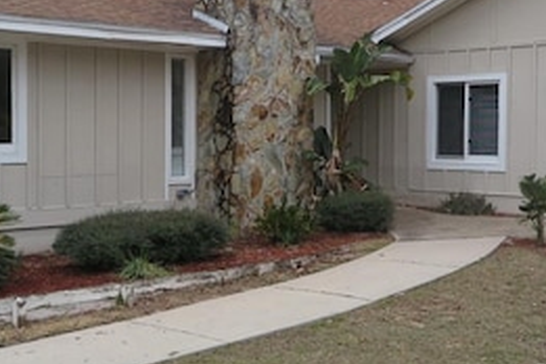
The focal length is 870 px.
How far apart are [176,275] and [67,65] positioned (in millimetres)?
3362

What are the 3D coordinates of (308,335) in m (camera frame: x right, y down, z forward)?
(0.30, 1.28, 7.30)

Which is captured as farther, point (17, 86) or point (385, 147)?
point (385, 147)

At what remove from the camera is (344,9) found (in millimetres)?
17935

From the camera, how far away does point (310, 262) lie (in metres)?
10.7

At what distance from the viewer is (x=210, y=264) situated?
33.3 feet

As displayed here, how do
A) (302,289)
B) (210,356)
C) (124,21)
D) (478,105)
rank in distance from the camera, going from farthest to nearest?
(478,105) → (124,21) → (302,289) → (210,356)

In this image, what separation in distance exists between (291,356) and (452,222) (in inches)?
294

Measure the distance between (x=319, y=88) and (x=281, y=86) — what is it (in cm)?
56

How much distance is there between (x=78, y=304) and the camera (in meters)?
8.36

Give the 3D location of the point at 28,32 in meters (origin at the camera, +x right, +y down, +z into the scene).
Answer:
(-2.86, -1.75, 10.14)

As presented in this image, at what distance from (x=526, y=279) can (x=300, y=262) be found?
2658 millimetres

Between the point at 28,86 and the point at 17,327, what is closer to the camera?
the point at 17,327

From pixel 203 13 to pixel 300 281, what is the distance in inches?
195

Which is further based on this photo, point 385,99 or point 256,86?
point 385,99

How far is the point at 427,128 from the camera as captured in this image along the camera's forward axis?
15.5 m

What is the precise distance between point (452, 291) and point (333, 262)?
212 cm

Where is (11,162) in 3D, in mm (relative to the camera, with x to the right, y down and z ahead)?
(-3158, -244, 10525)

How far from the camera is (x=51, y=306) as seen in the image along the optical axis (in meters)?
8.17

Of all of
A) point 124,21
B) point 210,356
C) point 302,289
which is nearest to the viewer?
point 210,356

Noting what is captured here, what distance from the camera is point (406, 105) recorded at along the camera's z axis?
15.8m

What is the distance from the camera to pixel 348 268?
1018 centimetres

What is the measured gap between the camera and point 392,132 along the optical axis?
16.1m
